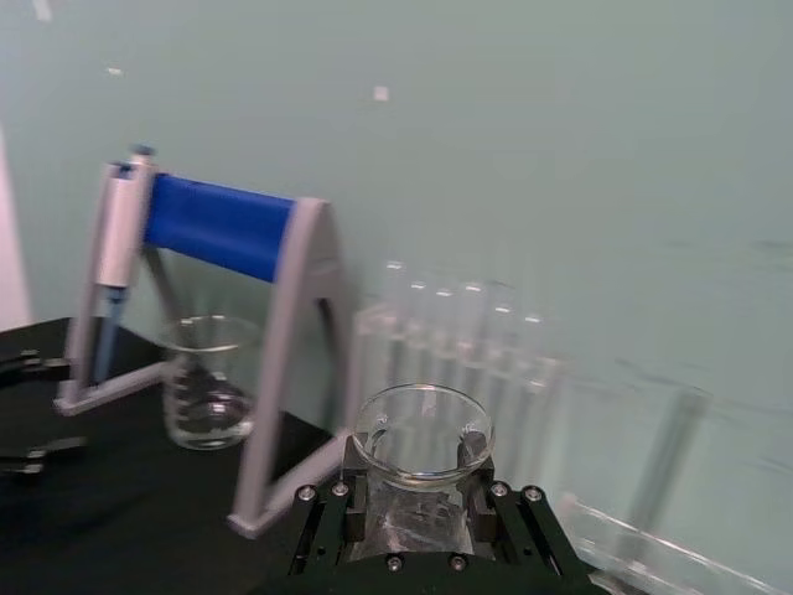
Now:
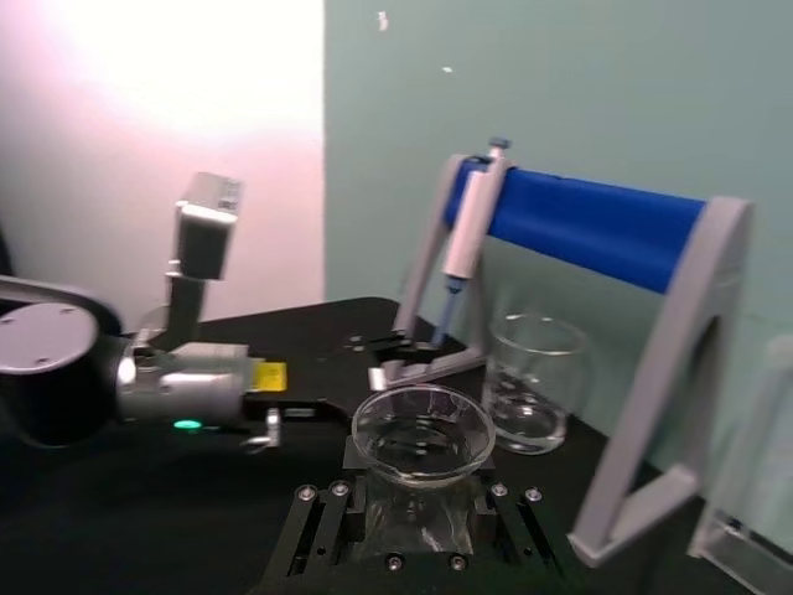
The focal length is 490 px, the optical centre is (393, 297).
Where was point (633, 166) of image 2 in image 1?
[277, 171]
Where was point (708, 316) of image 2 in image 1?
[311, 299]
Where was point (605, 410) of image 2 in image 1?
[292, 393]
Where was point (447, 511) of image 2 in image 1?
moved
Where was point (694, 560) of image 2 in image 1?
hidden
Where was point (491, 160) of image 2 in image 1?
[133, 167]
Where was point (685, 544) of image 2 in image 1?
hidden
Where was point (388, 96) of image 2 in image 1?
[62, 94]
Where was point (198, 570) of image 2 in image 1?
out of view
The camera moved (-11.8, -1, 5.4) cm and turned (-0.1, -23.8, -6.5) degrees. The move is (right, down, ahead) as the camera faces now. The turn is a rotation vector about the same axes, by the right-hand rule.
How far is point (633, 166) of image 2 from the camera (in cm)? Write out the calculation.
Same point in image 1: (277, 171)
Lens distortion: small
Without the rotation = (277, 171) rotated by (0.1, 23.8, 6.5) degrees = (498, 170)
Parallax in x = 498 − 633 = -135 px
Pixels from centre = 498 − 393 = 105 px
Depth = (focal length × move right − pixels from centre × move ahead) / parallax = (490 × (-11.8) − 105 × 5.4) / (-135) = (-5782 − 567) / (-135) = -6349 / (-135) = 47.0 cm
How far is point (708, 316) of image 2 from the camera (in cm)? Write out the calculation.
Same point in image 1: (311, 299)
Lens distortion: small
Without the rotation = (311, 299) rotated by (0.1, 23.8, 6.5) degrees = (518, 301)
Parallax in x = 518 − 708 = -190 px
Pixels from centre = 518 − 393 = 125 px
Depth = (focal length × move right − pixels from centre × move ahead) / parallax = (490 × (-11.8) − 125 × 5.4) / (-190) = (-5782 − 675) / (-190) = -6457 / (-190) = 34.0 cm
